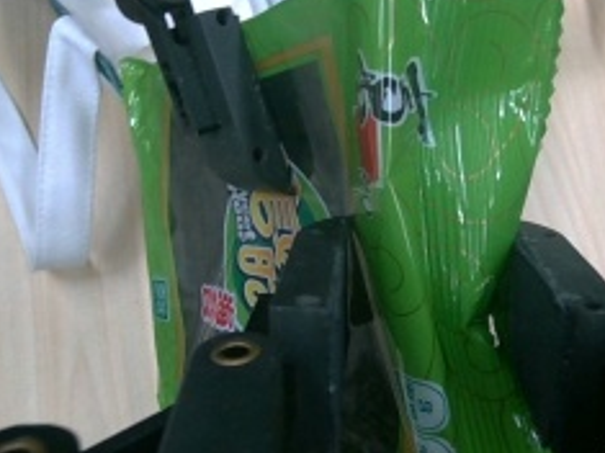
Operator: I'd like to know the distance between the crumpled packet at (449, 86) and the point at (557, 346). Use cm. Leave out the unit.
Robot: 4.1
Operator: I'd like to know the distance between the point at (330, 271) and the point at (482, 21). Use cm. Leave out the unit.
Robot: 4.3
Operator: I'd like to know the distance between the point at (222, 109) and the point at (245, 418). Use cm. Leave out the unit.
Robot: 7.0
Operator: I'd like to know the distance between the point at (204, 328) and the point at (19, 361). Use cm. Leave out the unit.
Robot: 18.9
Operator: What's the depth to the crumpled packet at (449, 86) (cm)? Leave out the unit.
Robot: 8.3
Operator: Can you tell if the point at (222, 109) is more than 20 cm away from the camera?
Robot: no
